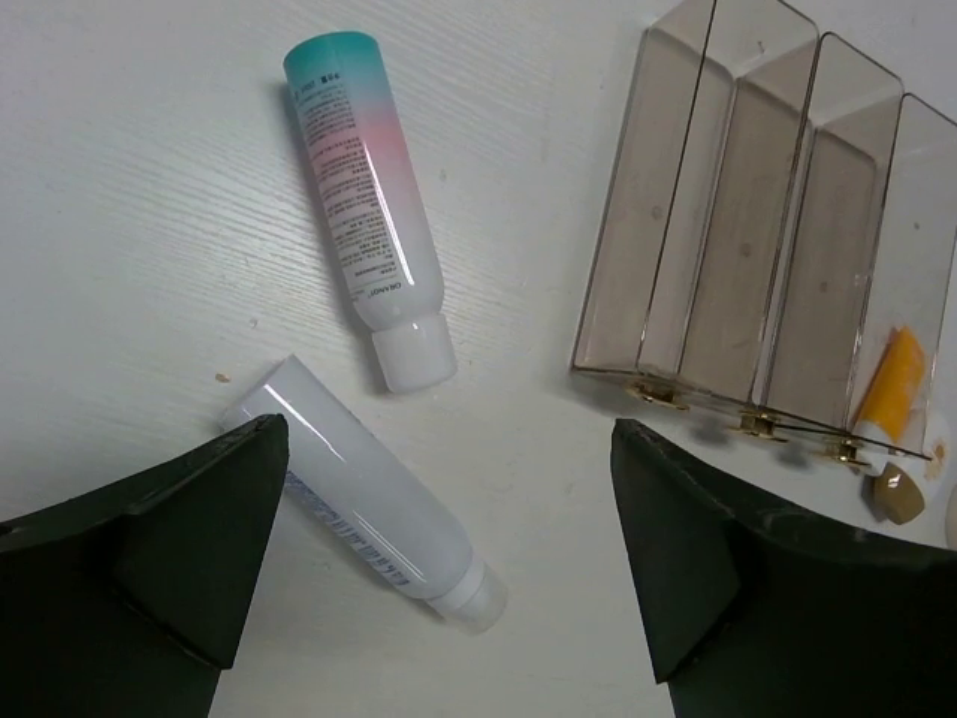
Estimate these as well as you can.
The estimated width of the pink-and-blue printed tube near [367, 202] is 4.4 cm.
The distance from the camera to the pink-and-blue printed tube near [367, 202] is 25.5 cm.
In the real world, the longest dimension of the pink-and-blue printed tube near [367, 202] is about 15.8 cm.
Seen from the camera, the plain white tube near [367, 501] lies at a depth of 26.1 cm.
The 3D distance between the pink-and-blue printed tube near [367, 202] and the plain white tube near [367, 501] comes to 13.1 cm.
